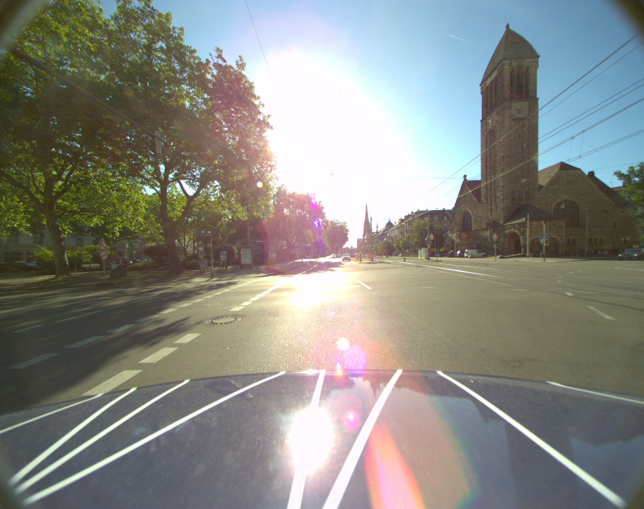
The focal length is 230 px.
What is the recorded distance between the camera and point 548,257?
39.4m

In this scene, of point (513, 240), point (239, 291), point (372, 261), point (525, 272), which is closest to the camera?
point (239, 291)

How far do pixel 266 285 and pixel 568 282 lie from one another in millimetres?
14668

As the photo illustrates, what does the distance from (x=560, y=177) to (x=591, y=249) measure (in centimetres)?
1668

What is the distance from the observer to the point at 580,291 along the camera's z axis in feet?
28.0

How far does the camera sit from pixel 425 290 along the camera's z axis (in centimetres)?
947

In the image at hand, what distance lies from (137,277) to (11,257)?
60504 millimetres

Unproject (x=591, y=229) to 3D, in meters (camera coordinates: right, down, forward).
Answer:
(57.31, -5.81, 48.27)

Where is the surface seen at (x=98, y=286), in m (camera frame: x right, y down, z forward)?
(-13.62, 1.78, 13.67)

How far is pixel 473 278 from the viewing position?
512 inches

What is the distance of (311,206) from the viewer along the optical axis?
55.4 meters

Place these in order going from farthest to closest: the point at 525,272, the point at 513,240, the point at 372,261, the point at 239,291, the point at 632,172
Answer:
1. the point at 632,172
2. the point at 513,240
3. the point at 372,261
4. the point at 525,272
5. the point at 239,291

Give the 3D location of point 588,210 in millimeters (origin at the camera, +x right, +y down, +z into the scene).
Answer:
(56650, -9882, 48337)

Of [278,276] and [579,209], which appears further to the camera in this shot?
[579,209]

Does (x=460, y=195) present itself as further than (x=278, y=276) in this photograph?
Yes

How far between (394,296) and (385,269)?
13172 millimetres

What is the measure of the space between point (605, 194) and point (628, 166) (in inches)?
1048

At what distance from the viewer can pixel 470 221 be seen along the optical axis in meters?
60.8

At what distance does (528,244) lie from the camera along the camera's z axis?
3996cm

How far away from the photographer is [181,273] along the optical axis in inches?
787

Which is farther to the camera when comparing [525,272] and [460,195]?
[460,195]

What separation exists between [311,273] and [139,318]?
14.4 meters

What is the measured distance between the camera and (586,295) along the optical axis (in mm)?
7999
